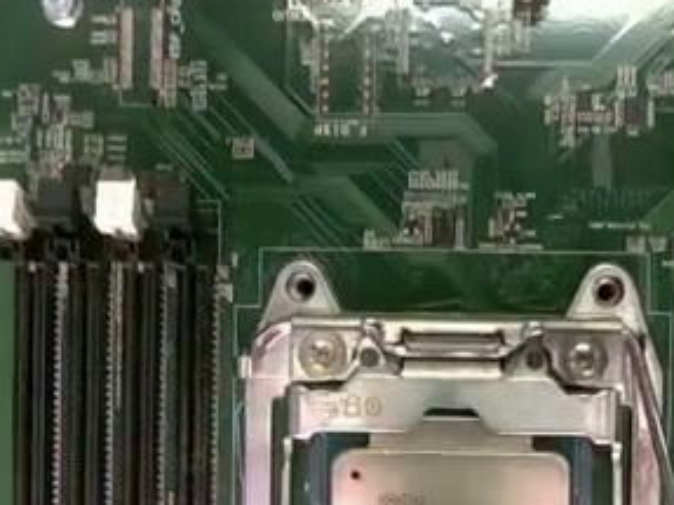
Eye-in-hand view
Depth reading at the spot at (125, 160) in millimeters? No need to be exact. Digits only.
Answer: 179
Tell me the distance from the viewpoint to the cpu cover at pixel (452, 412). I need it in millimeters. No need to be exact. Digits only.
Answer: 162
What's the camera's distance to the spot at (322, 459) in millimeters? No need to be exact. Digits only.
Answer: 167
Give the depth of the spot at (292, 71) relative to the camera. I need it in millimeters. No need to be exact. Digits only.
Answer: 176
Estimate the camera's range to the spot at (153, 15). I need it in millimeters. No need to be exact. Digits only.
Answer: 180
